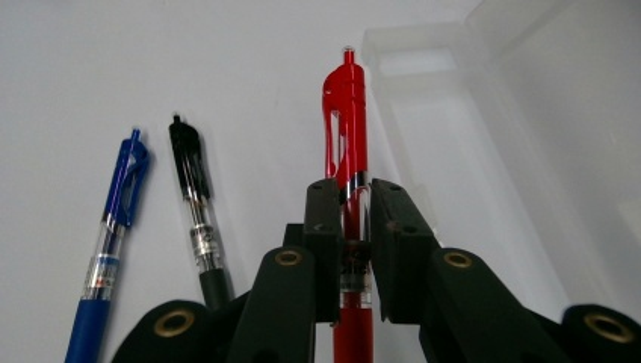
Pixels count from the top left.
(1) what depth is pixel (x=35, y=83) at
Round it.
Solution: 8 inches
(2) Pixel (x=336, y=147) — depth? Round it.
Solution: 4 inches
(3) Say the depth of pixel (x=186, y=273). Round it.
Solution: 6 inches
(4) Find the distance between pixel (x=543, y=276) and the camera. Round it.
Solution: 7 inches
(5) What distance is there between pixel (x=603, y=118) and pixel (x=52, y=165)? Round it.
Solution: 14 inches
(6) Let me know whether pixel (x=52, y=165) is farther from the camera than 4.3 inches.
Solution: Yes
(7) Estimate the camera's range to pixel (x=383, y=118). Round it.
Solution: 8 inches
